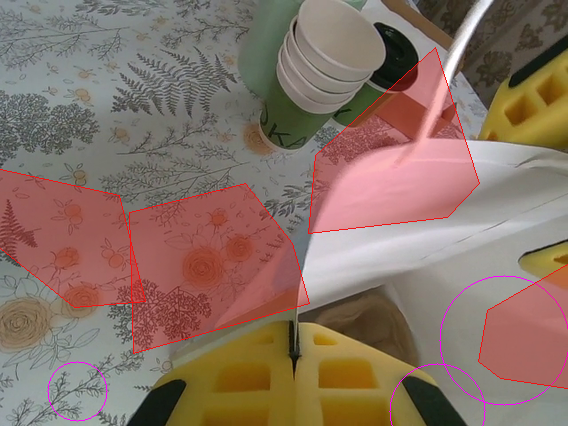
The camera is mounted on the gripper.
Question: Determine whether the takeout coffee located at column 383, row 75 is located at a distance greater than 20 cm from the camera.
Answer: yes

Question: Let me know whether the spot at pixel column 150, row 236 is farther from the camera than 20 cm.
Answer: yes

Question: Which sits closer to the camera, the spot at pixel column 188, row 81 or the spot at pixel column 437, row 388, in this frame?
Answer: spot at pixel column 437, row 388

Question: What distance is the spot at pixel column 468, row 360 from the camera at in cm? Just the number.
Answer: 27.4

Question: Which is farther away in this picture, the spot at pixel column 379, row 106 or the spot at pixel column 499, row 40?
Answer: spot at pixel column 499, row 40

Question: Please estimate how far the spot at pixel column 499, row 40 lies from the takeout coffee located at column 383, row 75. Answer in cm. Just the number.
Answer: 45.3

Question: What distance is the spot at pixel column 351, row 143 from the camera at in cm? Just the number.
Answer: 47.8

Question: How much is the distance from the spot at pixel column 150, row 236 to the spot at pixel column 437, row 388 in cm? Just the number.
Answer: 31.2

